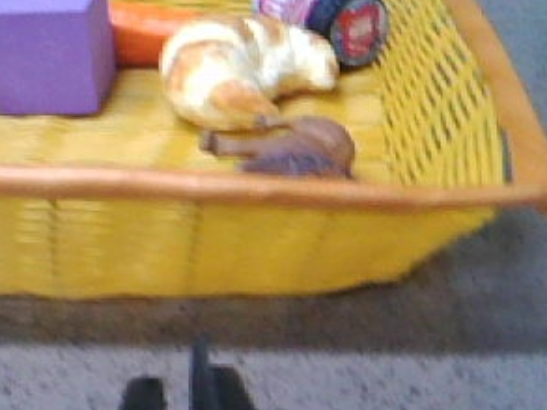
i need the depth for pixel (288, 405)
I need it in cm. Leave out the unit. 28.8
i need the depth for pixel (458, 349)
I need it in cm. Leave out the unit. 31.6
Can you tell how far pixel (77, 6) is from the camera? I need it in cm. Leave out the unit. 46.0
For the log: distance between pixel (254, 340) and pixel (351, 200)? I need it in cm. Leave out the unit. 7.3
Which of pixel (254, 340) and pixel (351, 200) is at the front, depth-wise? pixel (351, 200)
